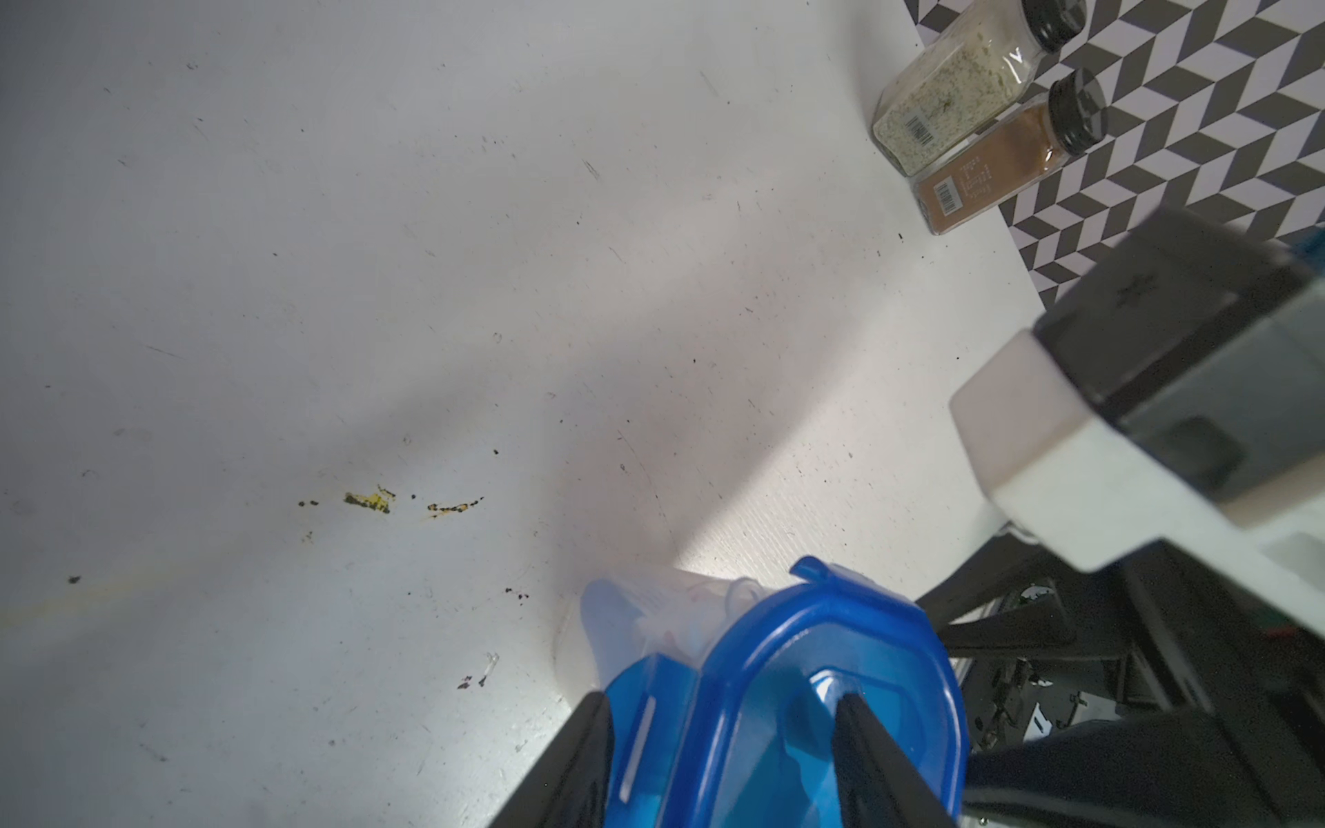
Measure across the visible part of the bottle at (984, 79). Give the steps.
Actual span ≈ 6.3 cm
Edges: (941, 35), (1010, 105)
Span in pixels = √((1010 − 941)² + (105 − 35)²) = 98 px
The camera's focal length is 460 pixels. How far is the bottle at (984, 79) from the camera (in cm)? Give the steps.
Distance from the camera = focal length × actual span / span in pixels = 460 × 6.3 / 98 = 29.6 cm
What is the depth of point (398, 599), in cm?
18.1
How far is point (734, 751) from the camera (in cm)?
9.6
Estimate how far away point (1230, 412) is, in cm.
6.4
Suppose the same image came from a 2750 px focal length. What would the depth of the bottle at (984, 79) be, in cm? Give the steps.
Distance from the camera = focal length × actual span / span in pixels = 2750 × 6.3 / 98 = 176.8 cm
